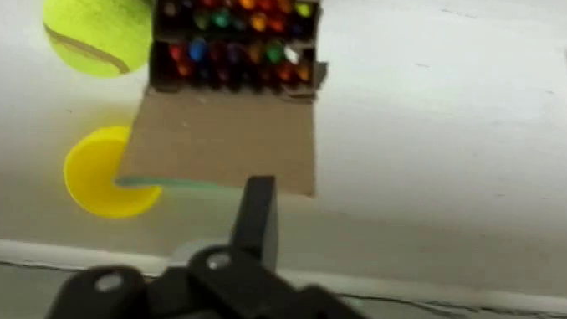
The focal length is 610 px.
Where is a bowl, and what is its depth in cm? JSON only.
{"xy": [94, 183], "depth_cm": 38.7}
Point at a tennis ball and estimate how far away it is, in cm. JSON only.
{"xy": [99, 18], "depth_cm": 31.0}
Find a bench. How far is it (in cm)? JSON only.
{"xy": [451, 20], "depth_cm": 37.9}
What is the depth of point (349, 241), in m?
0.45
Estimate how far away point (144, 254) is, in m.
0.45
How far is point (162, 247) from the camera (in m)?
0.44
